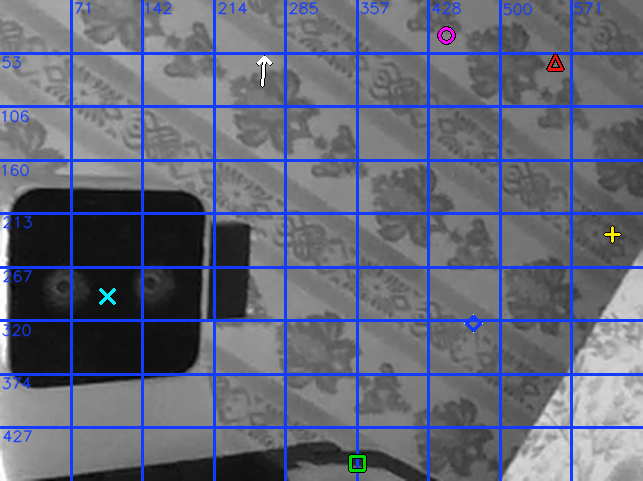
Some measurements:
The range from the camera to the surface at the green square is 0.186 m.
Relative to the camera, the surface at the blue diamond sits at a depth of 0.736 m.
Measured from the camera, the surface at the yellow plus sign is 0.757 m away.
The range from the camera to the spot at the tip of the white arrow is 0.707 m.
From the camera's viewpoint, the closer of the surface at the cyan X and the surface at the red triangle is the surface at the cyan X.
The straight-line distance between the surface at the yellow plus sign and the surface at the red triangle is 0.155 m.
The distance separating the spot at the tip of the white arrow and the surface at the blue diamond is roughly 0.274 m.
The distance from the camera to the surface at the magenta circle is 0.731 m.
